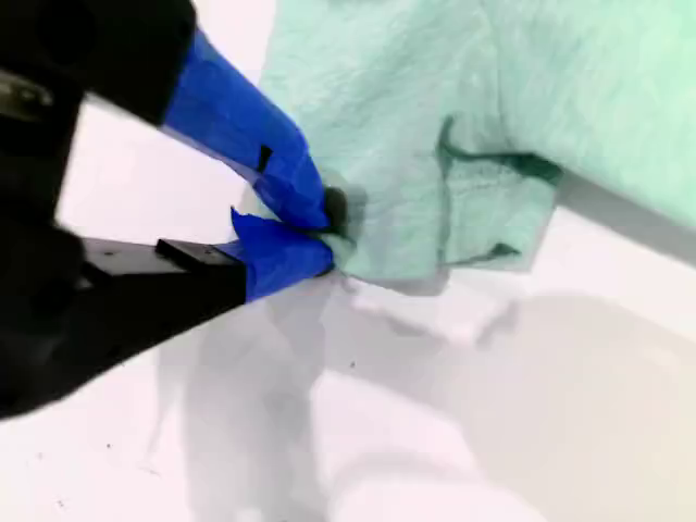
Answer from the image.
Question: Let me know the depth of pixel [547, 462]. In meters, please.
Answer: roughly 0.103 m

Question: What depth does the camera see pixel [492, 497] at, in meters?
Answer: roughly 0.107 m

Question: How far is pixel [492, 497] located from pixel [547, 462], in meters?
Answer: roughly 0.016 m

